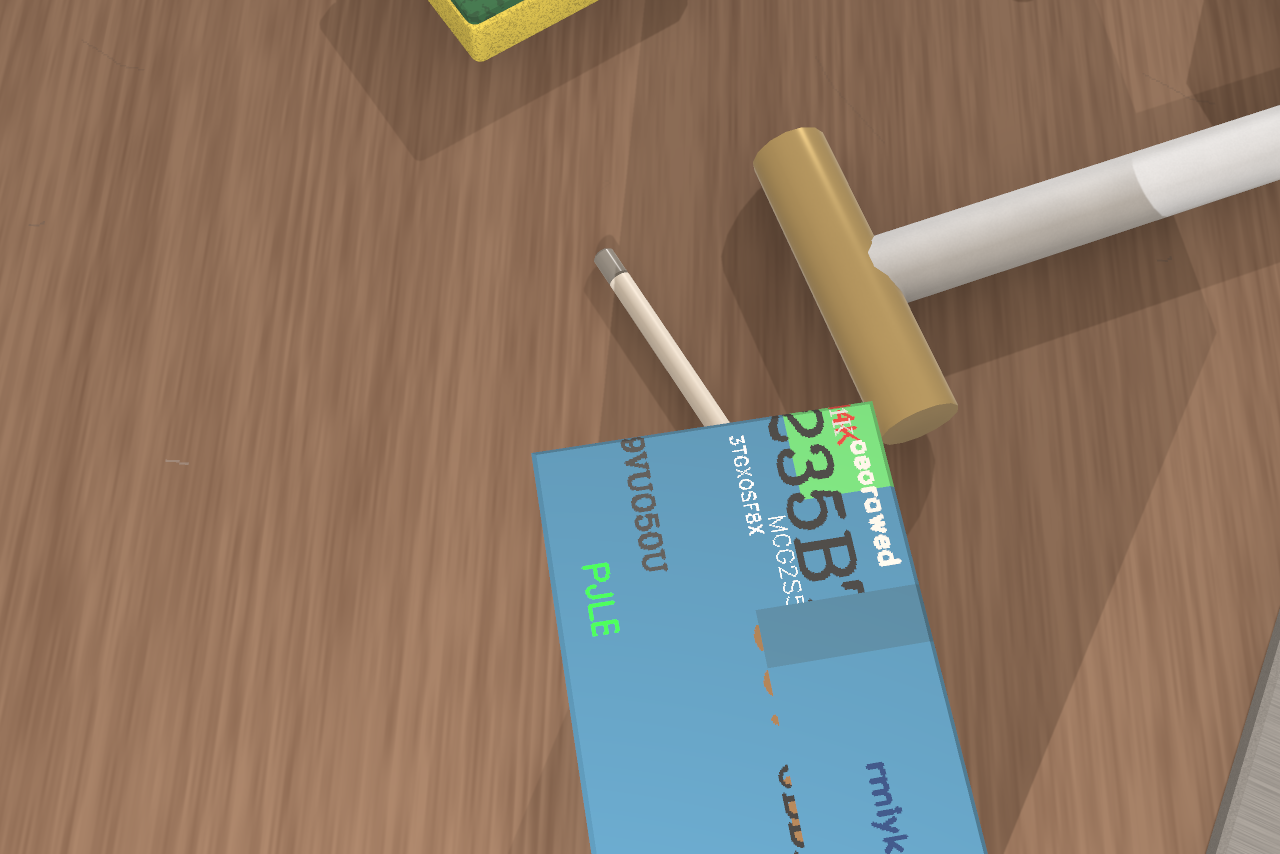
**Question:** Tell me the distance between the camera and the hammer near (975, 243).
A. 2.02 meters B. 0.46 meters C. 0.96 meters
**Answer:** B

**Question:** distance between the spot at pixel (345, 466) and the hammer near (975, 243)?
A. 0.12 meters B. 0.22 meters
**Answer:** B

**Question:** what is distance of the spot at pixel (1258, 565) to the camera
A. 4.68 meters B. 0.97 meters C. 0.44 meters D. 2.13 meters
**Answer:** C

